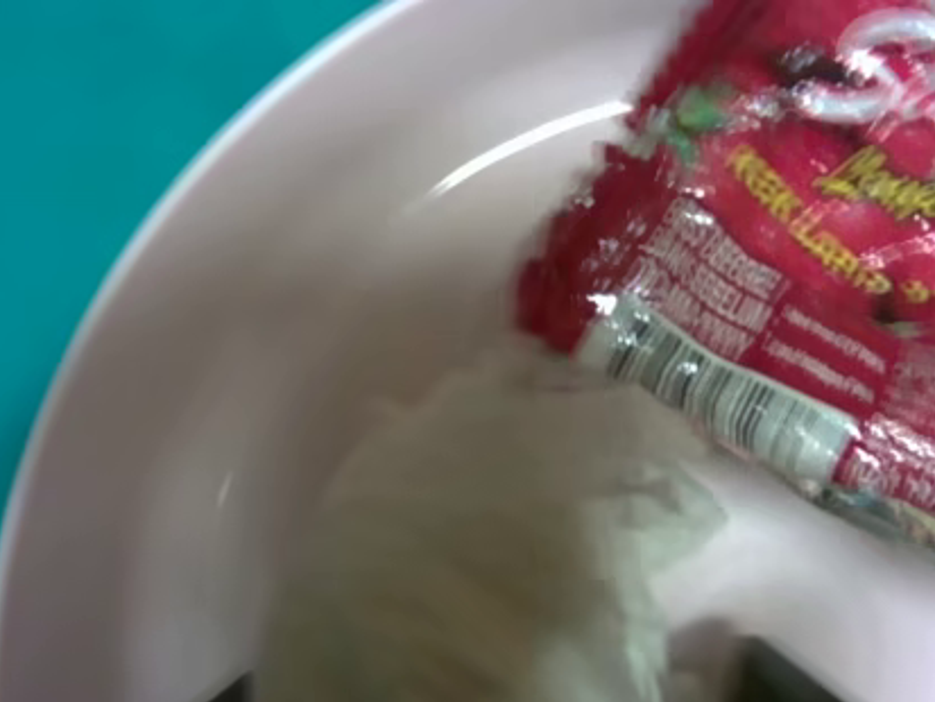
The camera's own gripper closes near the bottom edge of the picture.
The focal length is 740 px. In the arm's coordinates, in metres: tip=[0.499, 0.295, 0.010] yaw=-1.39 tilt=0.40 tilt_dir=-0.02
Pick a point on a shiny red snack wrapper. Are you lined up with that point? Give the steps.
Shiny red snack wrapper: pixel (841, 259)
Going straight down, the gripper lands at: (524, 674)
Offset right in the image: about 0.044 m
Offset up in the image: about 0.055 m
Image right, in the arm's axes = (cos(yaw), sin(yaw)) = (cos(-1.39), sin(-1.39)) = (0.180, -0.984)
Image up, in the arm's axes = (-sin(yaw), cos(yaw)) = (0.984, 0.180)
Move = offset right * image right + offset up * image up = 0.044 * (0.180, -0.984) + 0.055 * (0.984, 0.180) = (0.062, -0.033) m
Target = tip + move = (0.499, 0.295) + (0.062, -0.033) = (0.561, 0.262) m
Length of the move = sqrt(0.062^2 + (-0.033)^2) = 0.070 m
Lined up (within 0.02 m)? 0.070 >= 0.02, so no
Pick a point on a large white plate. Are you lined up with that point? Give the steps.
Large white plate: pixel (297, 295)
Going straight down, the gripper lands at: (524, 674)
Offset right in the image: about -0.029 m
Offset up in the image: about 0.049 m
Image right, in the arm's axes = (cos(yaw), sin(yaw)) = (cos(-1.39), sin(-1.39)) = (0.180, -0.984)
Image up, in the arm's axes = (-sin(yaw), cos(yaw)) = (0.984, 0.180)
Move = offset right * image right + offset up * image up = -0.029 * (0.180, -0.984) + 0.049 * (0.984, 0.180) = (0.043, 0.037) m
Target = tip + move = (0.499, 0.295) + (0.043, 0.037) = (0.542, 0.332) m
Length of the move = sqrt(0.043^2 + 0.037^2) = 0.057 m
Lined up (within 0.02 m)? 0.057 >= 0.02, so no
